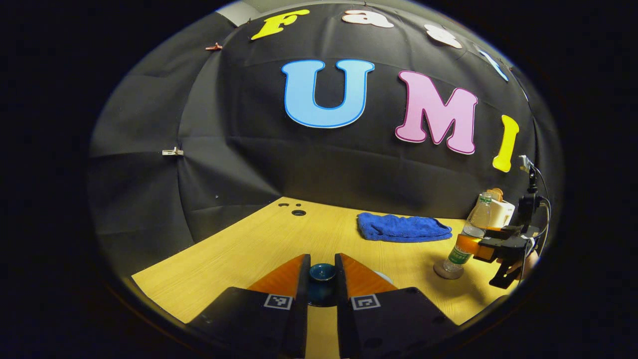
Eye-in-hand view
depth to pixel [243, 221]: 18.5 in
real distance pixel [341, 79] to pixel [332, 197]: 20.4 in
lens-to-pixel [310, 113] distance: 19.8 in
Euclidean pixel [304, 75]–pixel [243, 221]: 24.4 in
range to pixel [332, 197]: 25.2 in
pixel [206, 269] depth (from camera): 8.4 in
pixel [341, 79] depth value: 17.0 in
